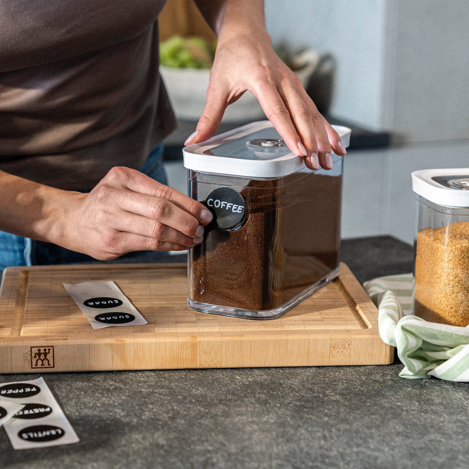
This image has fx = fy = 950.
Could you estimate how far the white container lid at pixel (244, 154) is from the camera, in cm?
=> Estimated at 92.9 cm.
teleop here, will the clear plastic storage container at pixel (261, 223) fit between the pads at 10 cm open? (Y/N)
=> N.
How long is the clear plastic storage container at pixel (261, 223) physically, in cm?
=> I make the clear plastic storage container at pixel (261, 223) about 19.7 cm.
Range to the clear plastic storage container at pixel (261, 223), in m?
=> I'd say 0.917 m.
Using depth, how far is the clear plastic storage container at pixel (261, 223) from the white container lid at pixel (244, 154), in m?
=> 0.071 m
